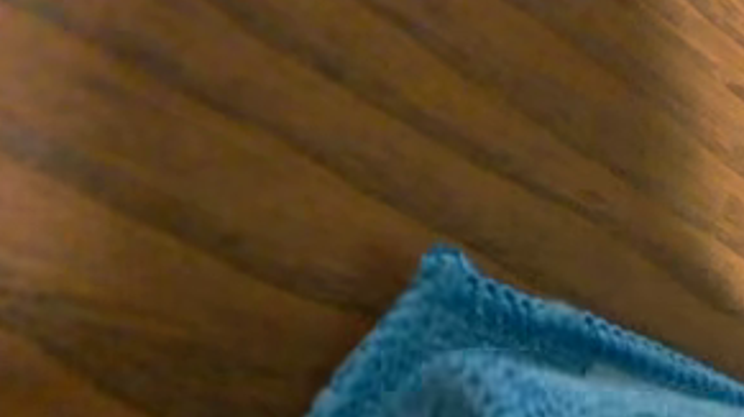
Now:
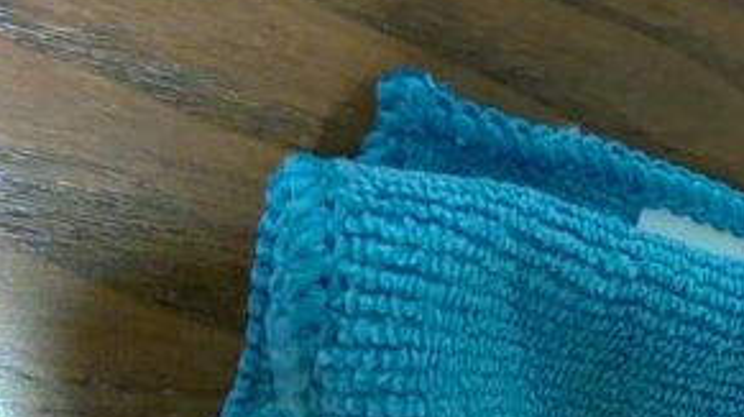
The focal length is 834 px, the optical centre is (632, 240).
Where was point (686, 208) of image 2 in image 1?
[614, 356]
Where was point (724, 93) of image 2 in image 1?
[637, 263]
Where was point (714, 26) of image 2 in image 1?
[633, 212]
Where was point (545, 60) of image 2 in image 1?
[513, 234]
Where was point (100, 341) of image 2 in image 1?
out of view
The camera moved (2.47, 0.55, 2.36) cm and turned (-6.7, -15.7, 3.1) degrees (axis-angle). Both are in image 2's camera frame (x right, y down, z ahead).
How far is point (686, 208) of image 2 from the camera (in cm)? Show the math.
In image 1: (614, 356)
Lens distortion: small
Without the rotation = (614, 356) rotated by (6.7, 15.7, -3.1) degrees = (850, 254)
Parallax in x = 850 - 686 = 164 px
Pixels from centre = 850 - 632 = 218 px
Depth = (focal length · move right - pixels from centre · move ahead) / parallax = (834 · 2.47 - 218 · 2.36) / 164 = (2059.98 - 514.48) / 164 = 1545.5 / 164 = 9.4 cm
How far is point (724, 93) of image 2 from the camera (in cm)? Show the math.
In image 1: (637, 263)
Lens distortion: small
Without the rotation = (637, 263) rotated by (6.7, 15.7, -3.1) degrees = (871, 157)
Parallax in x = 871 - 724 = 147 px
Pixels from centre = 871 - 632 = 239 px
Depth = (focal length · move right - pixels from centre · move ahead) / parallax = (834 · 2.47 - 239 · 2.36) / 147 = (2059.98 - 564.04) / 147 = 1495.94 / 147 = 10.2 cm
